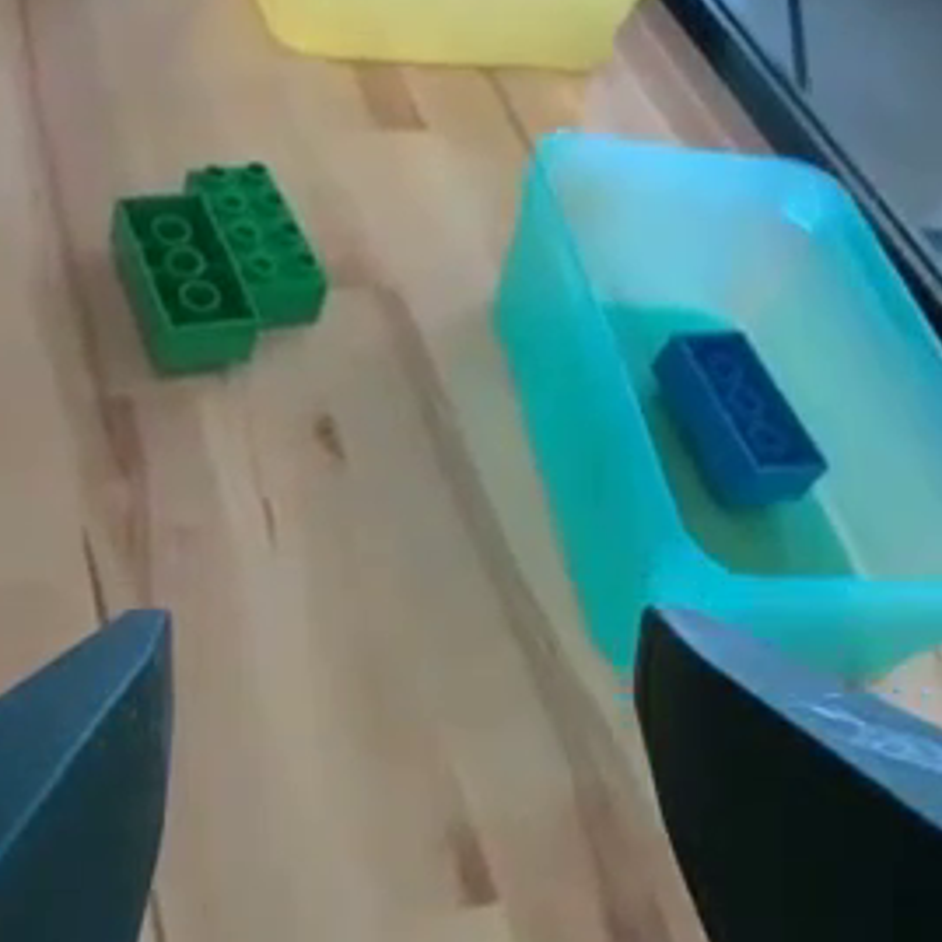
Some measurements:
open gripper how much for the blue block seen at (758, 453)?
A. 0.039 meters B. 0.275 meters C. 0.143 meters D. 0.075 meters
A.
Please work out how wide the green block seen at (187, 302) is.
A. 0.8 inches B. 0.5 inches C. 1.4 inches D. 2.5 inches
C.
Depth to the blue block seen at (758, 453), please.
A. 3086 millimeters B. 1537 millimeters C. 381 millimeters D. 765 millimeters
C.
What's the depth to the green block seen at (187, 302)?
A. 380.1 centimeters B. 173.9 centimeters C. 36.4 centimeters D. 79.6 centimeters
C.
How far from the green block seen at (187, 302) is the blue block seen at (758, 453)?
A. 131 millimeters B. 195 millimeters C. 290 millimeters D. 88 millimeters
B.
